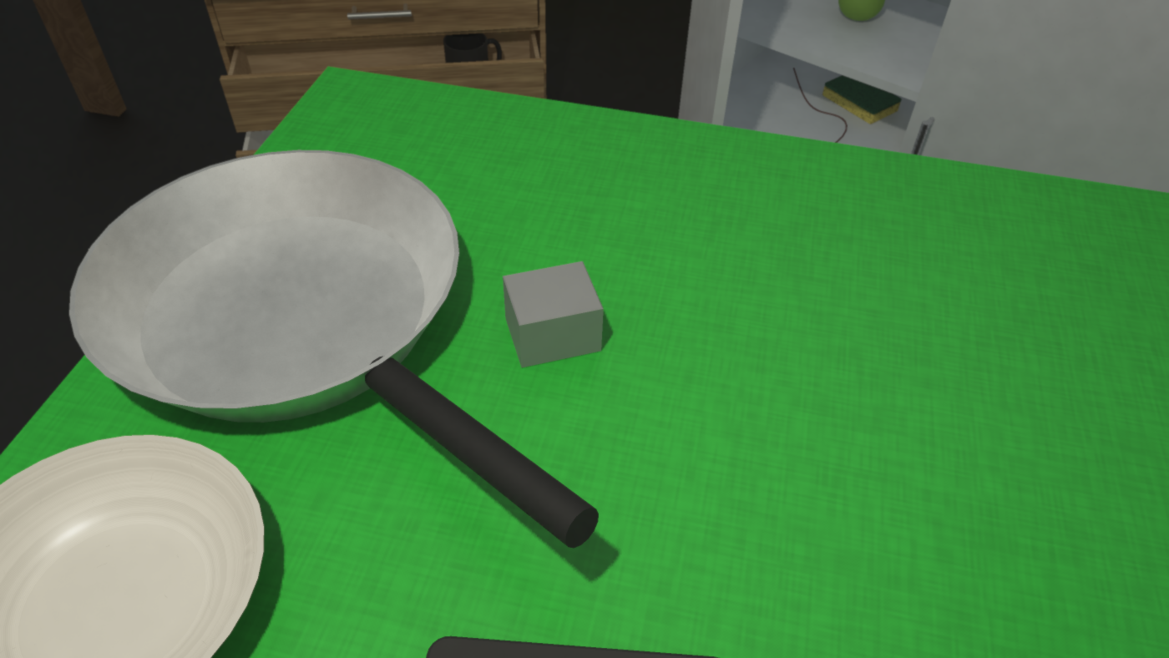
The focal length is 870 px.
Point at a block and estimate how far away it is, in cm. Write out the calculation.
Position in the image: (553, 313)
Opposite edges: (507, 322), (600, 303)
Size in pixels = √((600 - 507)² + (322 - 303)²) = 95 px
True size ≈ 6.0 cm
Depth = focal length · true size / size in pixels = 870 · 6.0 / 95 = 54.9 cm
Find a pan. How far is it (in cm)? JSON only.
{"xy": [293, 305], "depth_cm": 58.7}
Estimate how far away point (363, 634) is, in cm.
43.7
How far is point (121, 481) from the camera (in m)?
0.475
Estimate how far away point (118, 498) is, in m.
0.474
